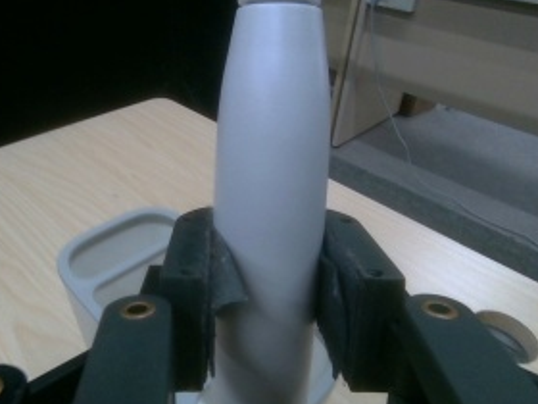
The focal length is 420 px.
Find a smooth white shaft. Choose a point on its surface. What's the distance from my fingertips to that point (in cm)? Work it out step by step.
Where the fingertips would meet: pixel (257, 237), depth ≈ 11.2 cm
Smooth white shaft: pixel (273, 104), depth ≈ 8.2 cm
Ahead = object depth − fingertip depth = 8.2 − 11.2 = -3.0 cm
Right of the fingertips ≈ 0.1 cm
Down from the fingertips ≈ -2.8 cm
Distance = √(ahead² + right² + down²) = √((-3.0)² + 0.1² + (-2.8)²) = 4.1 cm
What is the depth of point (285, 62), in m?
0.08
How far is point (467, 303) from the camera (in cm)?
34.2
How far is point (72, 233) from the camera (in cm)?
39.4
